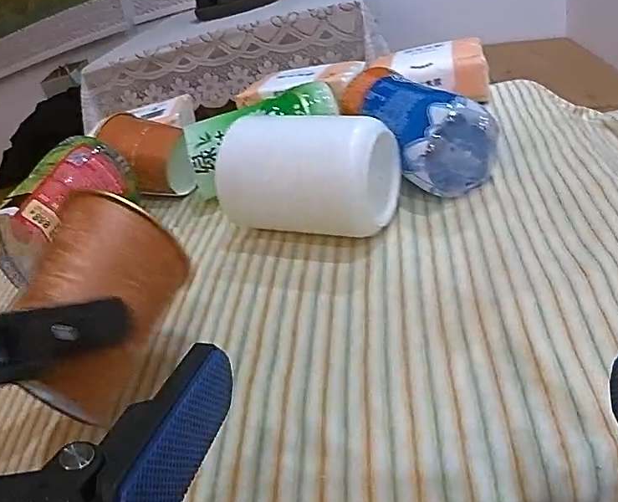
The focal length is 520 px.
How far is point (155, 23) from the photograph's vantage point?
1728 mm

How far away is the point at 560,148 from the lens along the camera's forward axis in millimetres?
348

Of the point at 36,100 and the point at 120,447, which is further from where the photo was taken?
the point at 36,100

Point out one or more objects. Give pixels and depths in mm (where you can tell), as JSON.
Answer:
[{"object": "green bottle", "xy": [211, 151]}, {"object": "white cup", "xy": [309, 174], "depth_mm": 287}, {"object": "red-labelled bottle", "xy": [62, 186]}, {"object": "cloth", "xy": [459, 339], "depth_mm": 231}, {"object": "blue bottle", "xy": [442, 136], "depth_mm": 298}]

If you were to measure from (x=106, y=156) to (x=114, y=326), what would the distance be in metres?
0.193

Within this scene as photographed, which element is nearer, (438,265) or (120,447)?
(120,447)

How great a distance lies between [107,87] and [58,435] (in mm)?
1113

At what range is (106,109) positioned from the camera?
47.33 inches

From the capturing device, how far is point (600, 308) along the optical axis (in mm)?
215

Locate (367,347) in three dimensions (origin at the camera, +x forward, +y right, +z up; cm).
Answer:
(24.3, 2.7, -4.6)

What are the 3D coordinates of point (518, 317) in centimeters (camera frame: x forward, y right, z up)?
(22.9, 9.8, -3.3)

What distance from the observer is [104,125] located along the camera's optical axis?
421 millimetres

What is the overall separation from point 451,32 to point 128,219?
68.60 inches

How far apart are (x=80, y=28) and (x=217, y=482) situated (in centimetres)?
197.9

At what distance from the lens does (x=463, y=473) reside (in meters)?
0.176

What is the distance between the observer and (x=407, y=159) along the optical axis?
0.309 metres

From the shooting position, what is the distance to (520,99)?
0.430 m

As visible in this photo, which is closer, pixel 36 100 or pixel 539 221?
pixel 539 221
